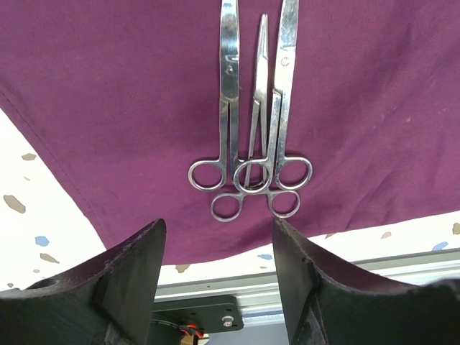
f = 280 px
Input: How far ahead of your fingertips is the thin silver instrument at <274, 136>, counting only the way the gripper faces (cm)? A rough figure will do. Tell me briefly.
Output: I'd say 5 cm.
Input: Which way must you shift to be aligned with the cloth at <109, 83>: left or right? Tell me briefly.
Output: From what I can see, left.
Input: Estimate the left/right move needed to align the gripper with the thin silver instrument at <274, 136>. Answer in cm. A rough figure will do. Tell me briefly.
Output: Just about 3 cm to the right.
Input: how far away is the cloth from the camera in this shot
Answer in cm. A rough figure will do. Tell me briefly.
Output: I'd estimate 15 cm.
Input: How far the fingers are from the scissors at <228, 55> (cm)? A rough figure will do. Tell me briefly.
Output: Estimated at 9 cm.
